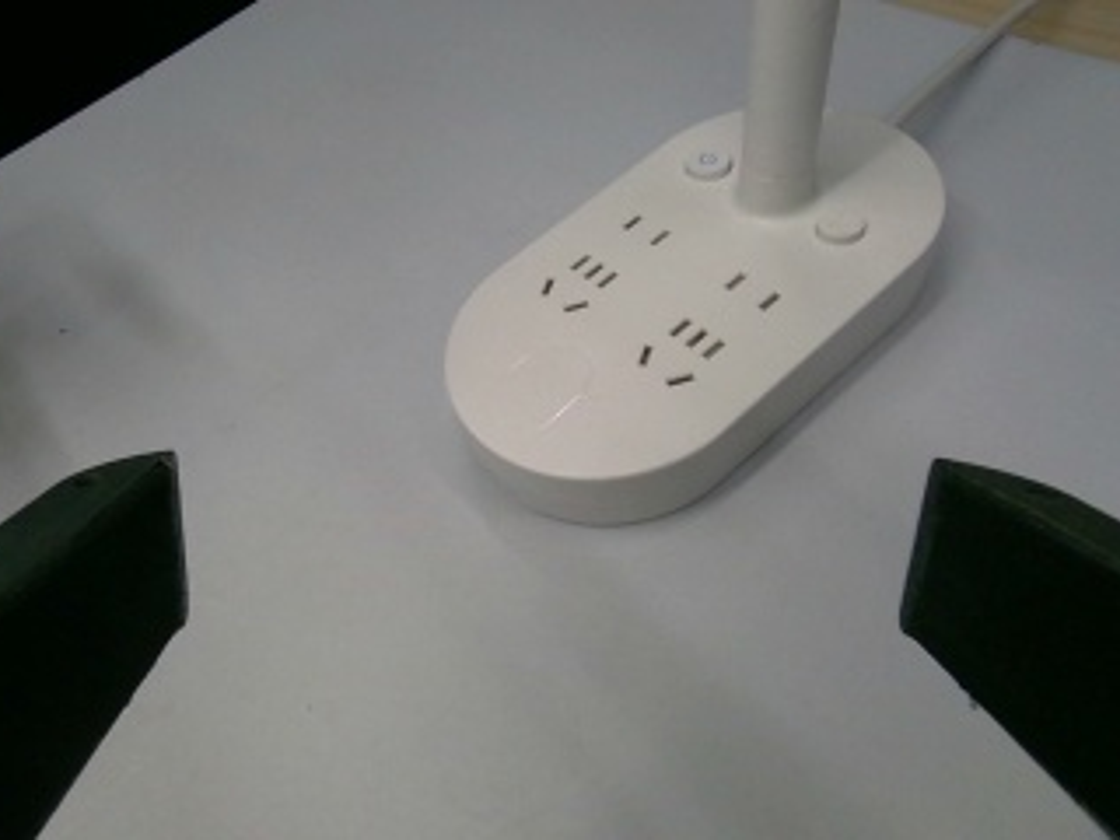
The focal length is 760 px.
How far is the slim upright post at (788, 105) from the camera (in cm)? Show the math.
Actual size ≈ 2.0 cm
Endpoints: (748, 102), (821, 109)
Size in the image = √((821 - 748)² + (109 - 102)²) = 73 px
Distance from the camera = focal length · actual size / size in the image = 760 · 2.0 / 73 = 20.8 cm
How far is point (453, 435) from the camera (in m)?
0.27
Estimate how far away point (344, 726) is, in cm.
21.8
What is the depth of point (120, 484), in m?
0.08
